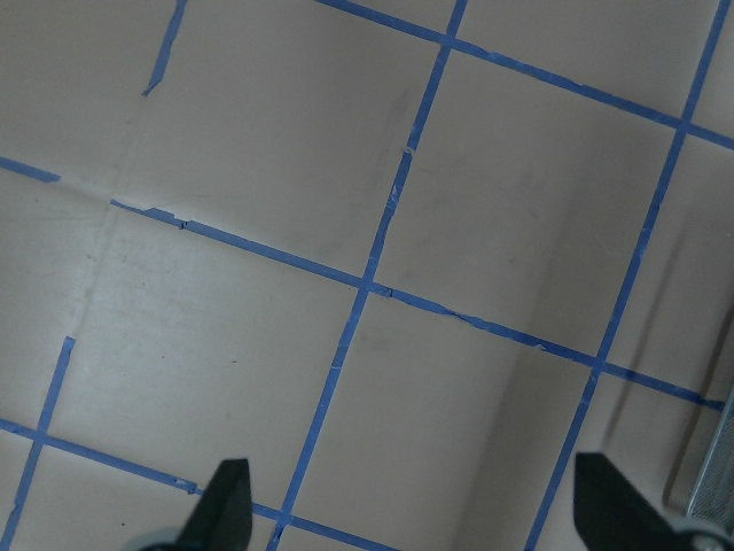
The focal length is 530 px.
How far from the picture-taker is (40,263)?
0.49 metres

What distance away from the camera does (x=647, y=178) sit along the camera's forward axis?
1.638 feet

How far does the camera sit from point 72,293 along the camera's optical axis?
494 millimetres

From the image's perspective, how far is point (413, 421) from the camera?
0.51m

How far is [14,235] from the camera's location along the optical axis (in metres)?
0.49

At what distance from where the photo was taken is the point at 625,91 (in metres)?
0.49

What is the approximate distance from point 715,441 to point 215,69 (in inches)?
23.25

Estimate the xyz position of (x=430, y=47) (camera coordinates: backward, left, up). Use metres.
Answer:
(-0.489, -0.052, 0.207)

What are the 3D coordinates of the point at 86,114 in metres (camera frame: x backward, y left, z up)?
(-0.486, 0.264, 0.145)

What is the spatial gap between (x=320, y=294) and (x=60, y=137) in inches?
11.02

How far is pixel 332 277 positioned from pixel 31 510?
36.5 centimetres

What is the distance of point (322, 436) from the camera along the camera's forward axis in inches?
19.92

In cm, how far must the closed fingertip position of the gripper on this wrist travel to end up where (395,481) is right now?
37.7

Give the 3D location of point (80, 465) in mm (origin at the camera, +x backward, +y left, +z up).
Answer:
(-503, 279, -184)

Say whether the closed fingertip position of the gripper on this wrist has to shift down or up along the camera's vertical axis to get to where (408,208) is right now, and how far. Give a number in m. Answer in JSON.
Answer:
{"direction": "up", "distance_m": 0.120}

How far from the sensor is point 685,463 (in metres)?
0.51

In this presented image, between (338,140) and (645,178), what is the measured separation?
29.0cm

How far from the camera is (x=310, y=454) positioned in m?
0.51

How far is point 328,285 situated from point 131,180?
20.6 centimetres

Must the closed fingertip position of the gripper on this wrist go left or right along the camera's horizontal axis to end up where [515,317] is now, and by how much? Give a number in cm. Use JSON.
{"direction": "right", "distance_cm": 12.4}

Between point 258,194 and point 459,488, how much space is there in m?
0.34

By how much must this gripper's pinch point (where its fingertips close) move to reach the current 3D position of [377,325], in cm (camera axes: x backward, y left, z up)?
(-34.2, 0.7, 0.9)
